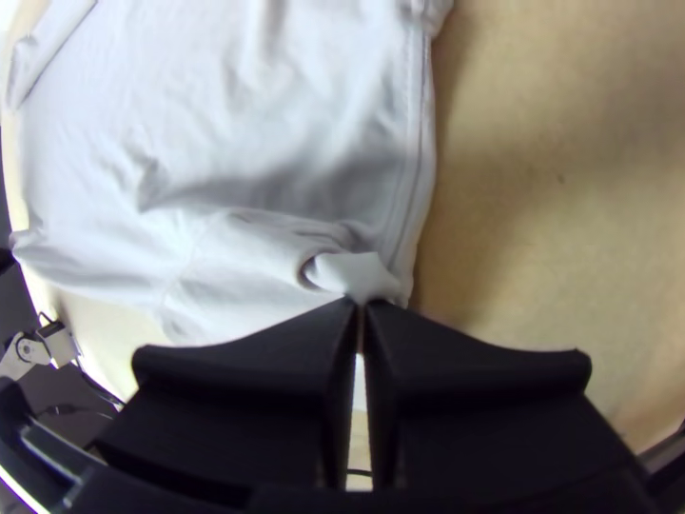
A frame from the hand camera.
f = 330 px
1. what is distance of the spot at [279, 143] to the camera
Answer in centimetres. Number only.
14.7
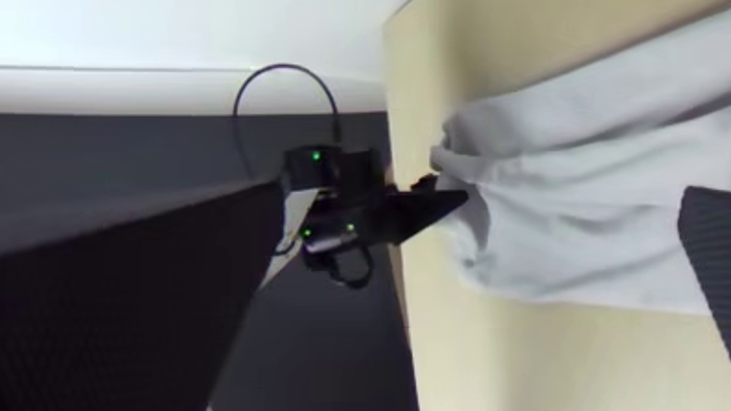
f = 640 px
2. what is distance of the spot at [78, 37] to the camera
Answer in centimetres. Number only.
91.1
